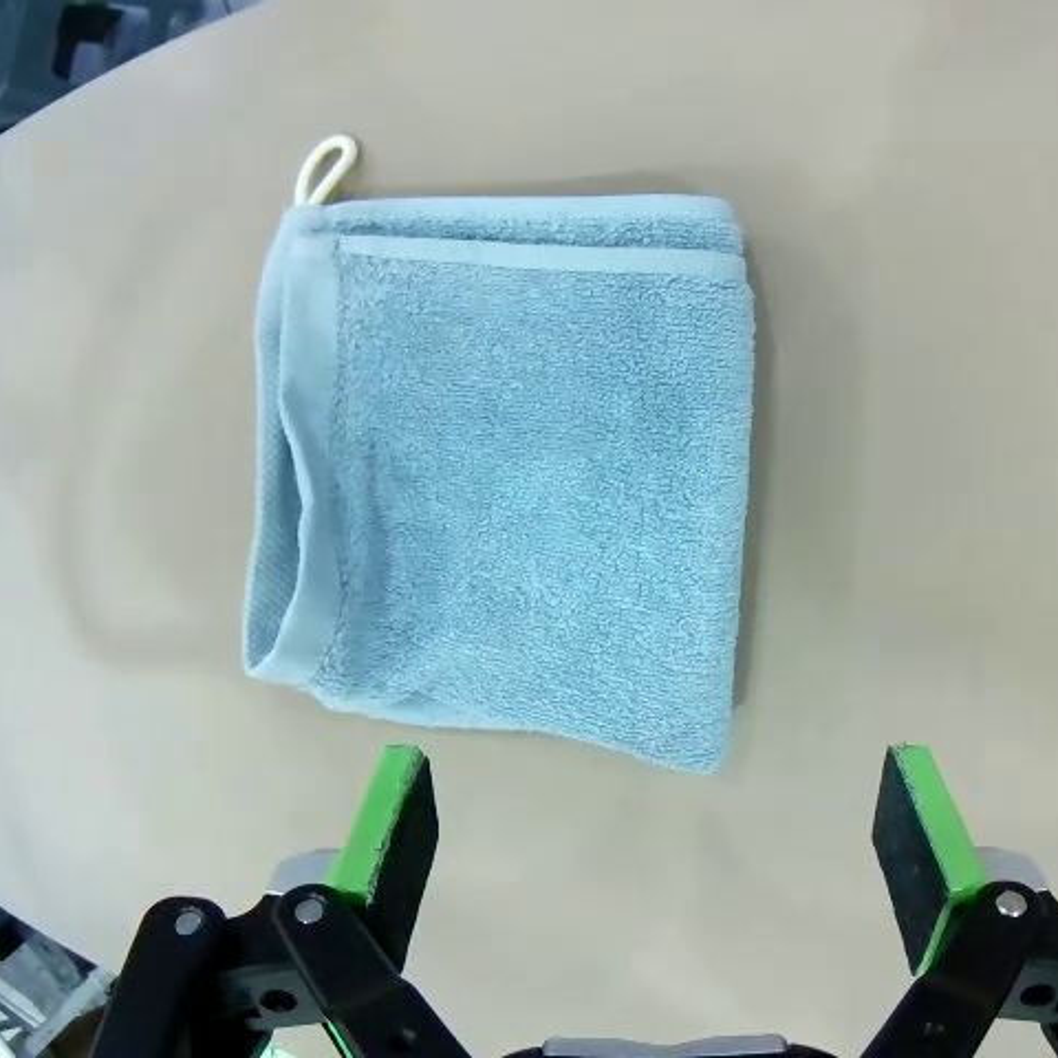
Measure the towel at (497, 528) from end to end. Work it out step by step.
Actual size ≈ 18.5 cm
Edge pixels: (490, 727), (510, 198)
Size in the image = √((510 − 490)² + (727 − 198)²) = 529 px
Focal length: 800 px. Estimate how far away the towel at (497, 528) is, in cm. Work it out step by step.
Distance from the camera = focal length × actual size / size in the image = 800 × 18.5 / 529 = 28.0 cm
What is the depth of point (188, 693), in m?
0.355
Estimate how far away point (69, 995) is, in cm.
153.5
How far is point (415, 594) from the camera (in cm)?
27.8
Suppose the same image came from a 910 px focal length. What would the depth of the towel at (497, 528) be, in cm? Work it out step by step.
Distance from the camera = focal length × actual size / size in the image = 910 × 18.5 / 529 = 31.8 cm
